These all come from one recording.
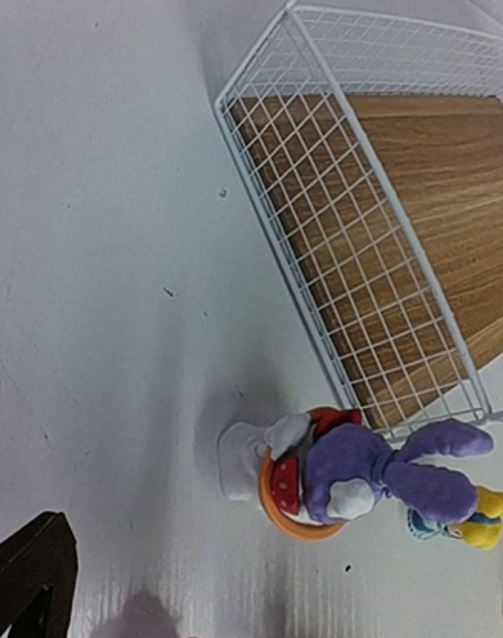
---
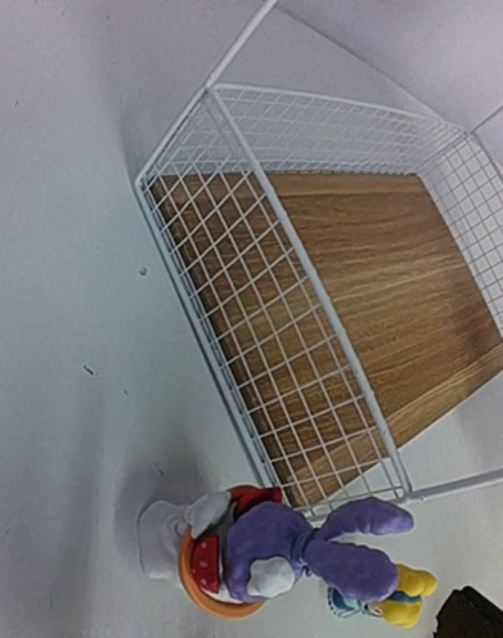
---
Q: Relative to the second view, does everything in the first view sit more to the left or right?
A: right
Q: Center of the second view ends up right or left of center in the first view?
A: right
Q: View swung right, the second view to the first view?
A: no
